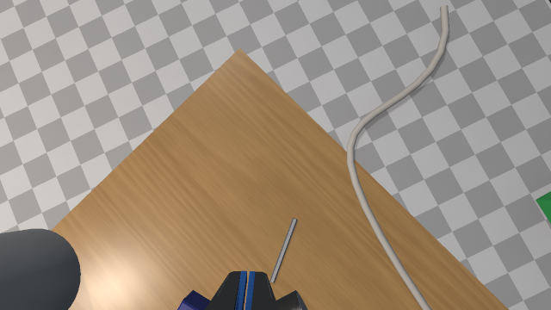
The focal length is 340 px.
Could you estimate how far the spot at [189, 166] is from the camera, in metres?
about 0.272 m
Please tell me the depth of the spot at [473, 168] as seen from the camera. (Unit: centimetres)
about 26.1 cm
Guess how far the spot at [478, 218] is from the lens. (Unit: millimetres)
about 257 mm
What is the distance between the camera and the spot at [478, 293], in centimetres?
about 25.1 cm
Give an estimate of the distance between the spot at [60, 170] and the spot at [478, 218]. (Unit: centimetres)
about 32.7 cm
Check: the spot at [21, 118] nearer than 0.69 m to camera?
yes
